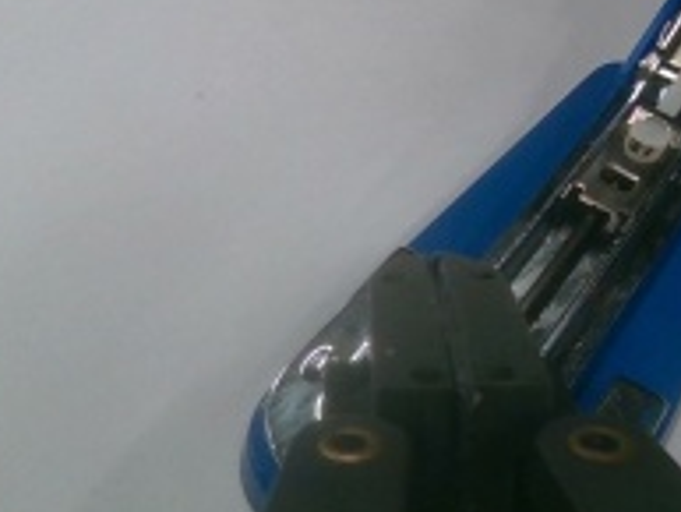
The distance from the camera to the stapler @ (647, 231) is 13 cm.
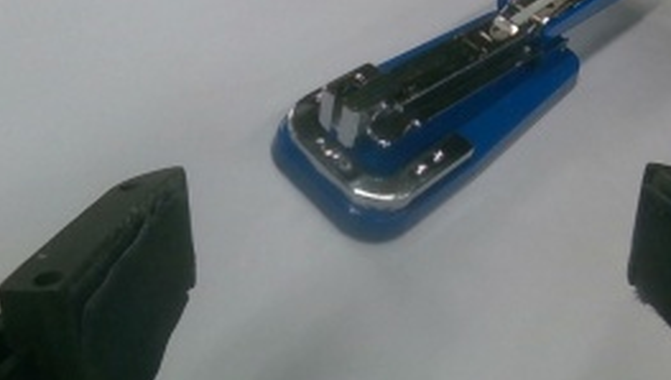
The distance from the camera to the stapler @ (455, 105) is 19 cm.
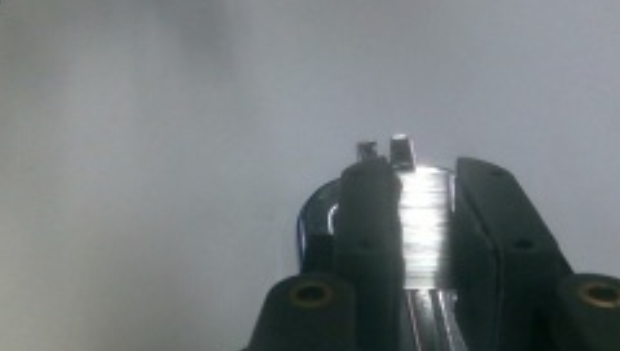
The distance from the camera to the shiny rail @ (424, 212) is 9 cm.
